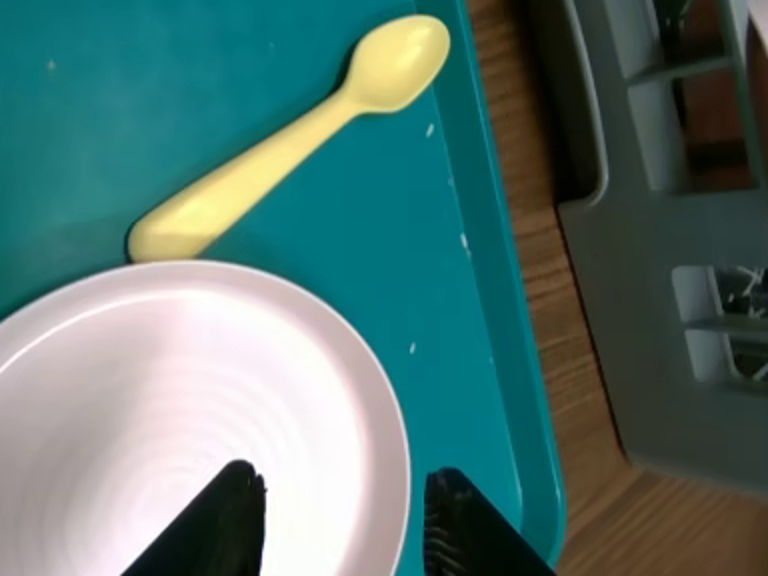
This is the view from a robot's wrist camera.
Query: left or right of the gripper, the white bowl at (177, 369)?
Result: Left
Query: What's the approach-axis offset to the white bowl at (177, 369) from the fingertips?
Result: 4.9 inches
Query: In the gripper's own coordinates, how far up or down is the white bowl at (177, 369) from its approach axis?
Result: Down by 2.6 inches
